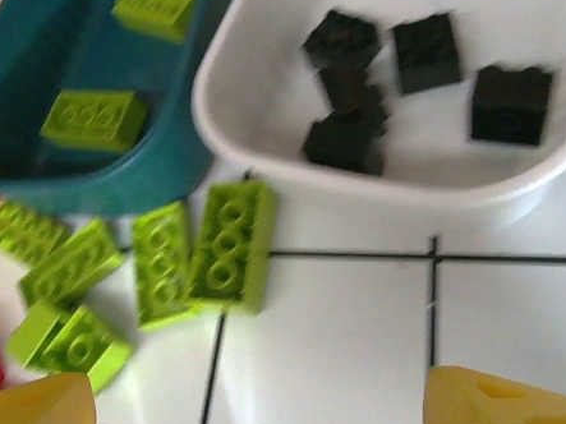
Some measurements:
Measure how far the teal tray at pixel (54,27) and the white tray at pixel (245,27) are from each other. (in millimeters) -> 189 mm
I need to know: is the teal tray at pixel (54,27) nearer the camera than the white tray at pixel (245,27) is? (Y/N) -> N
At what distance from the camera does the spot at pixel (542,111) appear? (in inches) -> 8.4 in
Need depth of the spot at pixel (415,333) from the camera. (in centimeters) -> 22.2 cm
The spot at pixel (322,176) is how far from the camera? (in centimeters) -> 19.4 cm
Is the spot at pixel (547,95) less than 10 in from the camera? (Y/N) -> Y
